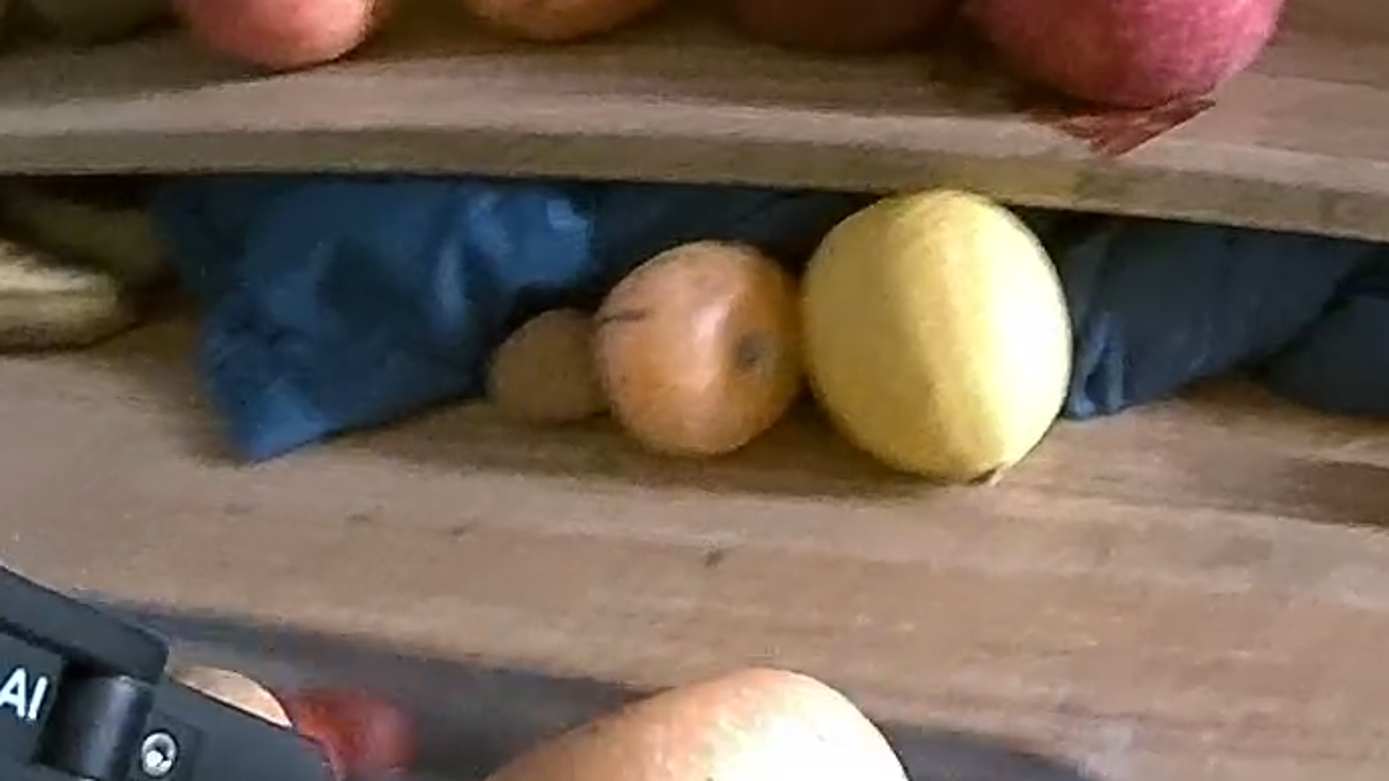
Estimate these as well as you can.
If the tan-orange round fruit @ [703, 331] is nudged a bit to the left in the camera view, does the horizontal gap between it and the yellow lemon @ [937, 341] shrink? No
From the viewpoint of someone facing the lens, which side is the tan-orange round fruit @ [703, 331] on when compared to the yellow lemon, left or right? Right
